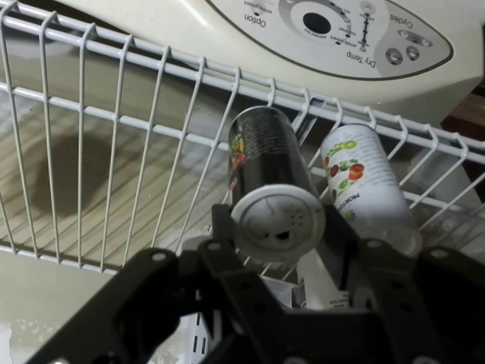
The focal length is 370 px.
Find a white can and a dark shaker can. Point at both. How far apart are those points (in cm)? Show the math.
White can: at (368, 197), depth ≈ 21.0 cm
Dark shaker can: at (278, 211), depth ≈ 15.2 cm
Gap across the image ≈ 6.2 cm
Depth gap = 21.0 - 15.2 = 5.8 cm
Straight-line distance = sqrt(gap across the image^2 + depth gap^2) = sqrt(6.2^2 + 5.8^2) = 8.5 cm
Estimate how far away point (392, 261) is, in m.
0.117
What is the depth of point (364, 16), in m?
0.432
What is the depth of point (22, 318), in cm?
41.9
